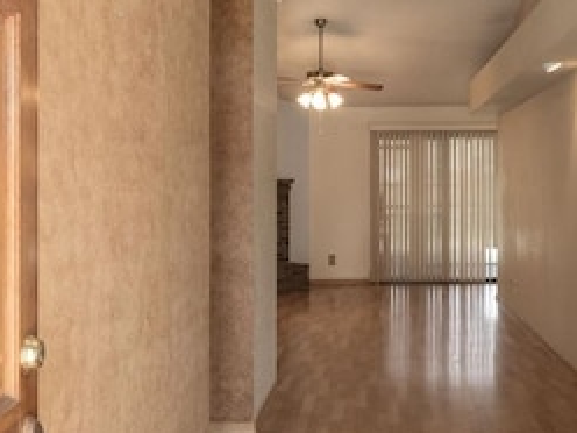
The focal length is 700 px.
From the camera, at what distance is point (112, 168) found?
6.92 ft

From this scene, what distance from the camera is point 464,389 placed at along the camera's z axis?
4.83 metres

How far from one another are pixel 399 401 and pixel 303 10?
410cm

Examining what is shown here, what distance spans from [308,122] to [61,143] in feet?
29.7

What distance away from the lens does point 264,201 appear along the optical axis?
15.0ft

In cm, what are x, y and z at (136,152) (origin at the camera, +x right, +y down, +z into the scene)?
(-45, -20, 230)

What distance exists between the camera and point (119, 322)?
2176 millimetres

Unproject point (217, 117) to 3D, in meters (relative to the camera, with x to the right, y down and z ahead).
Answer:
(-0.38, -0.59, 4.27)

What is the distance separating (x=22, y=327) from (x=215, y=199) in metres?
3.00

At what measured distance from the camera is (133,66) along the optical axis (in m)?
2.28

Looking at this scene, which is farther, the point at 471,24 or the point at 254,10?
the point at 471,24

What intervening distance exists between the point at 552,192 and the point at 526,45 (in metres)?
1.43

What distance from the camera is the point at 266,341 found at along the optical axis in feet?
15.8

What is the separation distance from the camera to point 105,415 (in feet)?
6.86

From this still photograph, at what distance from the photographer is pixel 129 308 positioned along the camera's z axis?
2254 mm

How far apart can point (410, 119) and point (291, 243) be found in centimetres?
263

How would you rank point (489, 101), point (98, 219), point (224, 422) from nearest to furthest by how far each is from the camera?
point (98, 219) < point (224, 422) < point (489, 101)

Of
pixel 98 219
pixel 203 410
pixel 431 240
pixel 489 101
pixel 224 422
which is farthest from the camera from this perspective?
pixel 431 240

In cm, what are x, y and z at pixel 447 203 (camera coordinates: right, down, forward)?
(236, -19, 1005)

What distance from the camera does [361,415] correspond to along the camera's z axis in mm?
4394

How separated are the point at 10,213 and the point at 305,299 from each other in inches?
317

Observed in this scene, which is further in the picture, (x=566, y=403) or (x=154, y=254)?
(x=566, y=403)
